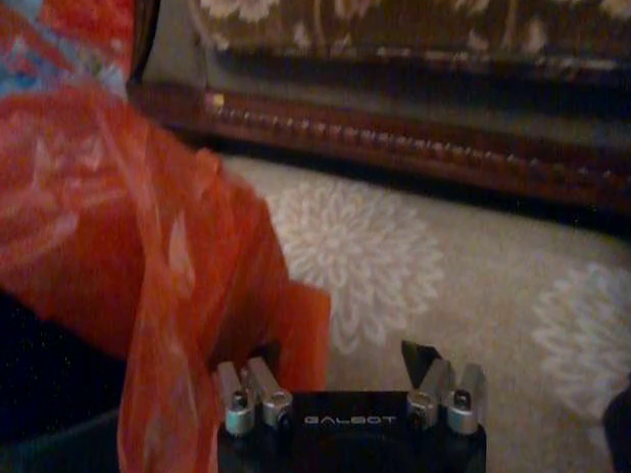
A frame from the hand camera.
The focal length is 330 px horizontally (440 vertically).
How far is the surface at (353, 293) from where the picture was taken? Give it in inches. approx. 23.9 in
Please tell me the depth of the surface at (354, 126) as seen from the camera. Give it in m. approx. 0.758 m
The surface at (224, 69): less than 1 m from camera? yes
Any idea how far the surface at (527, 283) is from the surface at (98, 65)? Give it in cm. approx. 122.6 cm
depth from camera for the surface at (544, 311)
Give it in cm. approx. 57.1 cm
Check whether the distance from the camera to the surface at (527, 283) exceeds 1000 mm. no
